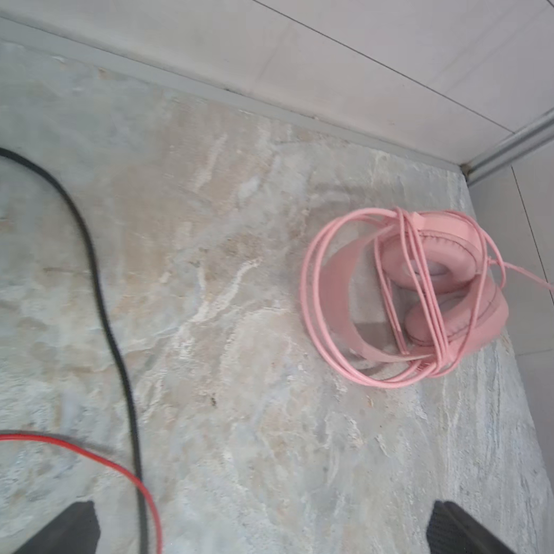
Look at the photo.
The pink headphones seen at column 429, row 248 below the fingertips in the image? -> No.
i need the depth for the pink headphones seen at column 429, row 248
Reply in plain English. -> From the lens, the pink headphones seen at column 429, row 248 is about 14.1 inches away.
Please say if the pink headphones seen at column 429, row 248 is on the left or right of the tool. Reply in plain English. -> Horizontally, the pink headphones seen at column 429, row 248 is offset from the gripper to the right.
